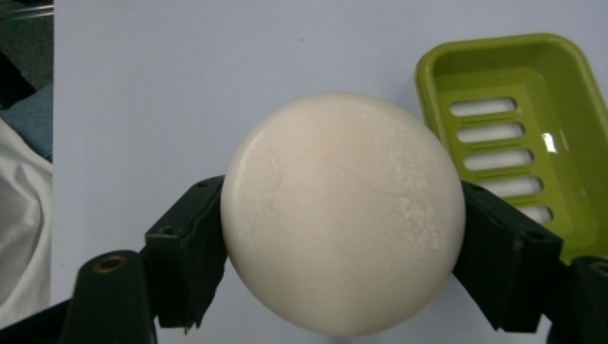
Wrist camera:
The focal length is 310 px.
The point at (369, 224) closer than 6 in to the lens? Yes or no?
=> yes
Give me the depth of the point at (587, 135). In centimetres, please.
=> 16.7 cm
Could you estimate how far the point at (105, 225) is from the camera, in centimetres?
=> 18.3 cm
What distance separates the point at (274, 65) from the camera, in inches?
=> 8.4 in
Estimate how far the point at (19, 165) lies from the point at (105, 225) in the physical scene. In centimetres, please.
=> 18.1 cm
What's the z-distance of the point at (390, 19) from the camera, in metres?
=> 0.223 m
